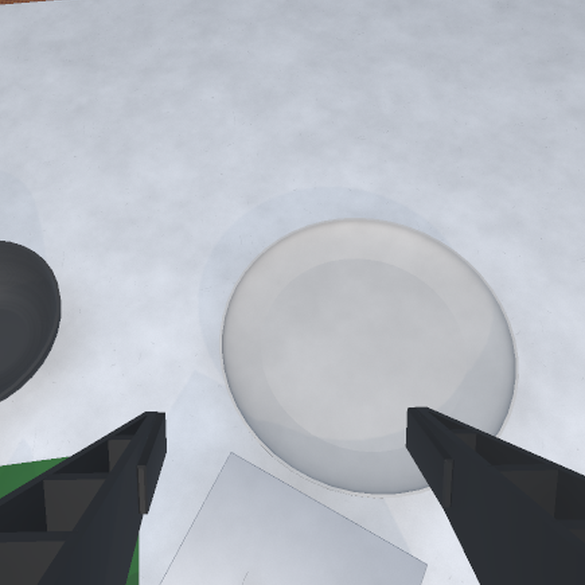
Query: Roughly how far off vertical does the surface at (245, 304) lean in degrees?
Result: 66
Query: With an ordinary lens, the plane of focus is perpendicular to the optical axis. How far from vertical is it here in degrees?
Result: 63
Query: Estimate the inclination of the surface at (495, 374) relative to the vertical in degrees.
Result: 66
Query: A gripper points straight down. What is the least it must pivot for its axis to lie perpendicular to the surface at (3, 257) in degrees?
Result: 63
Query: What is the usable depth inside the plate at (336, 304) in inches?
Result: 0.8
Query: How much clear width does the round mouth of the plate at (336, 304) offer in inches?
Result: 9.6
